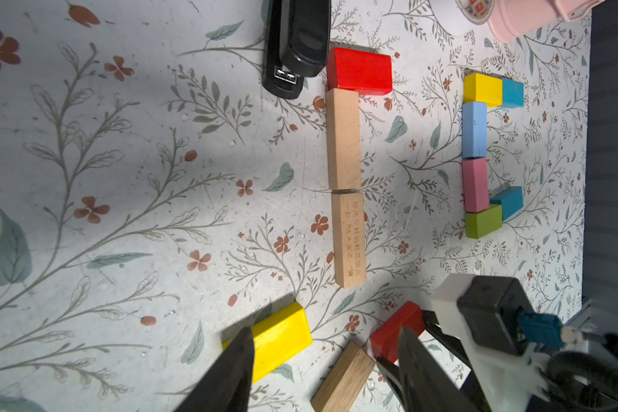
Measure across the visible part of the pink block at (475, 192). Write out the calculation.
True size ≈ 6.0 cm
Opposite edges: (473, 159), (477, 212)
Size in pixels = √((477 - 473)² + (212 - 159)²) = 53 px
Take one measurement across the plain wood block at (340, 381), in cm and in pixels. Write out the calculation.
True size ≈ 3.2 cm
Opposite edges: (328, 374), (359, 393)
Size in pixels = √((359 - 328)² + (393 - 374)²) = 36 px
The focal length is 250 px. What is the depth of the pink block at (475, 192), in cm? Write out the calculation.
Distance = focal length × true size / size in pixels = 250 × 6.0 / 53 = 28.3 cm
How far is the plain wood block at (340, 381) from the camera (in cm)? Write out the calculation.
Distance = focal length × true size / size in pixels = 250 × 3.2 / 36 = 22.2 cm
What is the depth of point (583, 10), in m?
0.265
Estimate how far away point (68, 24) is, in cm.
12.7
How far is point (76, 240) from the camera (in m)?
0.132
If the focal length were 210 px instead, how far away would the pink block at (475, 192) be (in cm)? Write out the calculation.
Distance = focal length × true size / size in pixels = 210 × 6.0 / 53 = 23.8 cm
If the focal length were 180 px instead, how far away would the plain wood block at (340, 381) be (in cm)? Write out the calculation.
Distance = focal length × true size / size in pixels = 180 × 3.2 / 36 = 16.0 cm
